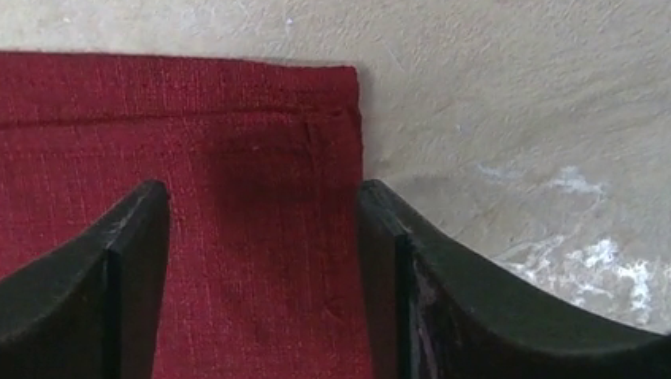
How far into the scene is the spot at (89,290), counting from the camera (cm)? 8.7cm.
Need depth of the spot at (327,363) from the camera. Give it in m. 0.178m.
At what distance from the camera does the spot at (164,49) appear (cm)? 15.8cm.
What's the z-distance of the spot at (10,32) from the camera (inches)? 6.3in.
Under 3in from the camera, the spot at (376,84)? No.
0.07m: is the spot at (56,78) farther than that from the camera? Yes.
